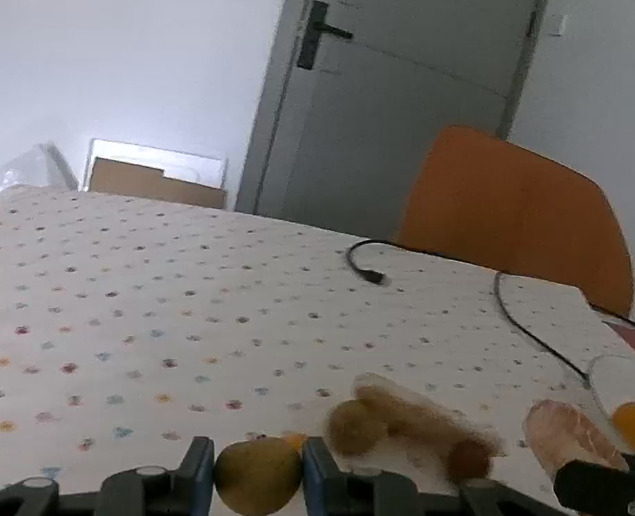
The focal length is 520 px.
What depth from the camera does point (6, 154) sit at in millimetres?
1548

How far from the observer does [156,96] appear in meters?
1.588

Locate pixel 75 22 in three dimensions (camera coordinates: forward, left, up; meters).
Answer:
(1.436, 0.754, 0.796)

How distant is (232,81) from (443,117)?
729 mm

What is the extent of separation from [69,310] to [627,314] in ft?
2.820

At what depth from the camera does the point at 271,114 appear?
65.51 inches

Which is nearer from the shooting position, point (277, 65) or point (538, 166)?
point (538, 166)

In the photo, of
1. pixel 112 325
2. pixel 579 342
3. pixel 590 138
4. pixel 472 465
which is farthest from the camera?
pixel 590 138

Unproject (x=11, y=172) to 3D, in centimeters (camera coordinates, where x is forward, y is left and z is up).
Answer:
(138.2, 92.3, 29.3)

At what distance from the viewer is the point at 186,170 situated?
167.7 centimetres

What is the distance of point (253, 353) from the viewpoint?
312mm

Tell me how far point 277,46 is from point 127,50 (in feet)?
1.582

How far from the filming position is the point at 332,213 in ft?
5.978

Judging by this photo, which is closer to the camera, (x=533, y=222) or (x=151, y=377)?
(x=151, y=377)

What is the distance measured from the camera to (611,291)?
805 millimetres

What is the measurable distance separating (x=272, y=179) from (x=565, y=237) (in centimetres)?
110.0

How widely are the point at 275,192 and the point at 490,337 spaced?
1393 mm

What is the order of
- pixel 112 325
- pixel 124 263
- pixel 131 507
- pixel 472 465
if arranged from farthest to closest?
pixel 124 263 → pixel 112 325 → pixel 472 465 → pixel 131 507

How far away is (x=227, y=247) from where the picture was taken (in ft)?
1.487

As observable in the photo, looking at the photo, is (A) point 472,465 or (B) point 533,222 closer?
(A) point 472,465

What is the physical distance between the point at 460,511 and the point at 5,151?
1873 millimetres

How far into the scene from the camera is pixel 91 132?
158.7 centimetres

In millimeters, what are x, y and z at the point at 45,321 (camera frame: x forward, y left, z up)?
(278, 162, -35)
